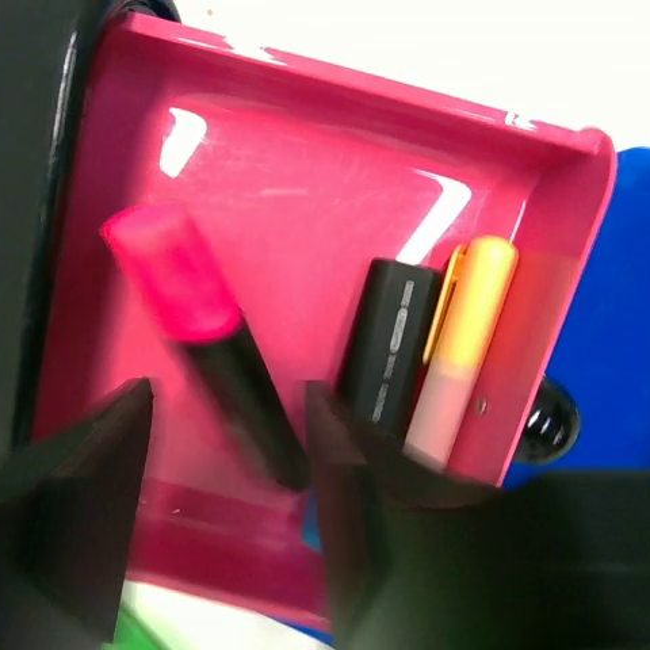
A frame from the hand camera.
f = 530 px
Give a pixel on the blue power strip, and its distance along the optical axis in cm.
I can't find the blue power strip in this picture.

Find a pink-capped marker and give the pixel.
203,340

